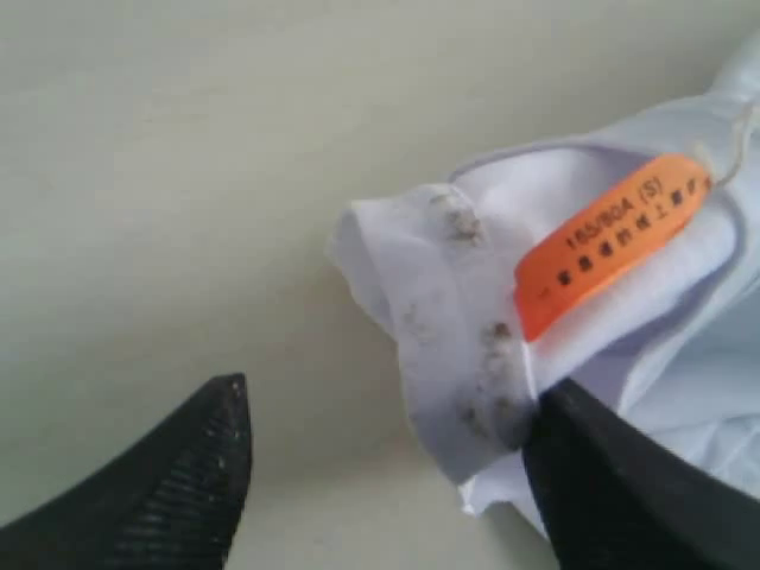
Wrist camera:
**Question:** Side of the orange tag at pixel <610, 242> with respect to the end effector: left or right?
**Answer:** right

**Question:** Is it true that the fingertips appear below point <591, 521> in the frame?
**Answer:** no

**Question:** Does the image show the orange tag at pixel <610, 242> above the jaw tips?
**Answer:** yes

